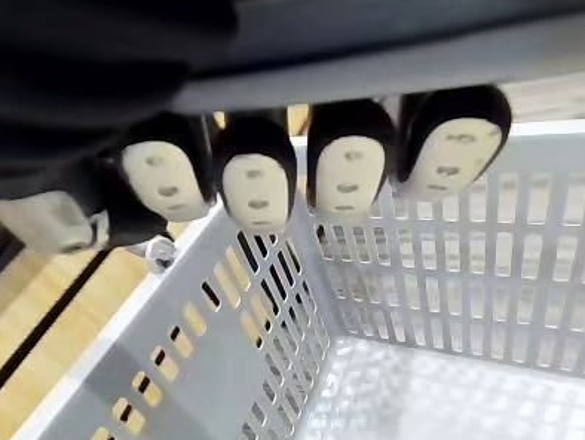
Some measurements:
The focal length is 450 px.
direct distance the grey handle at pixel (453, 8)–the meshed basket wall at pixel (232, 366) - 24.5 cm.
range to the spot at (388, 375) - 36.2 cm.
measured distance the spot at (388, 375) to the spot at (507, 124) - 31.7 cm.
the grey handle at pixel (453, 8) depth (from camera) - 6.0 cm.
